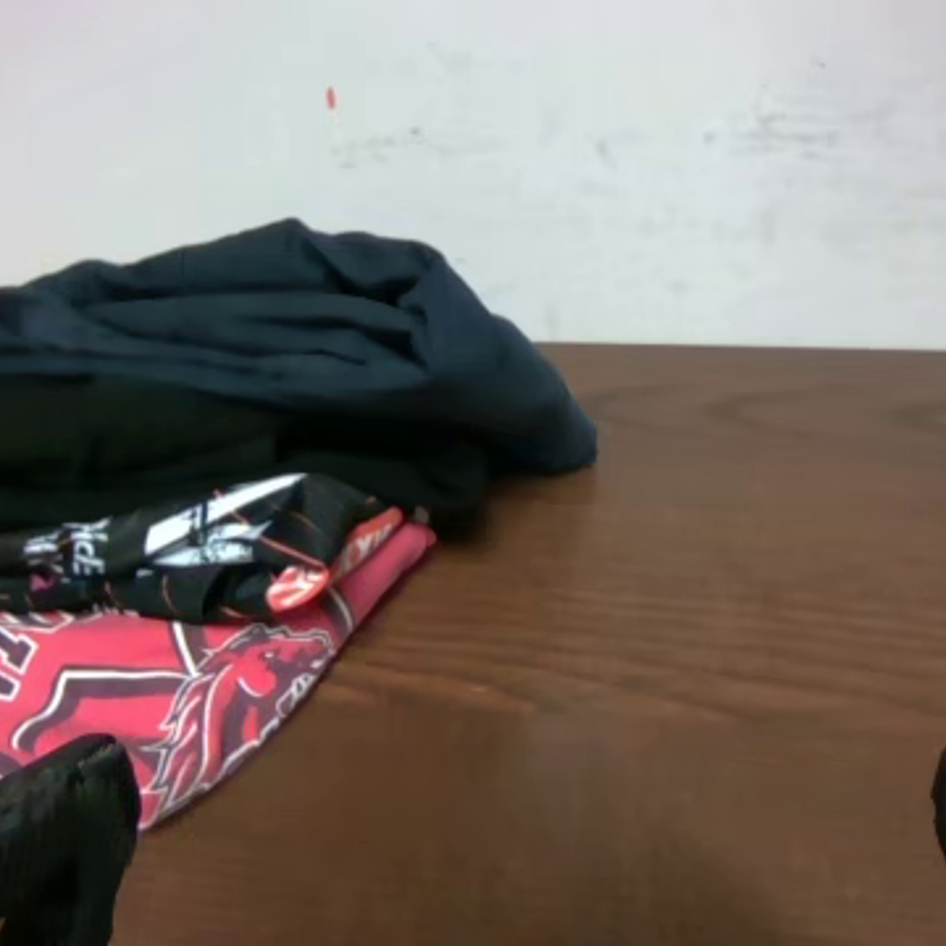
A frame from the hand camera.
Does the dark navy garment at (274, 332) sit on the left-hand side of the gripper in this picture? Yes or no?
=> yes
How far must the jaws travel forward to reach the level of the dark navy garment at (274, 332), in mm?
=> 265 mm
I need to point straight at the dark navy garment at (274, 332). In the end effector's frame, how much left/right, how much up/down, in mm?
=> 108 mm to the left; 28 mm down
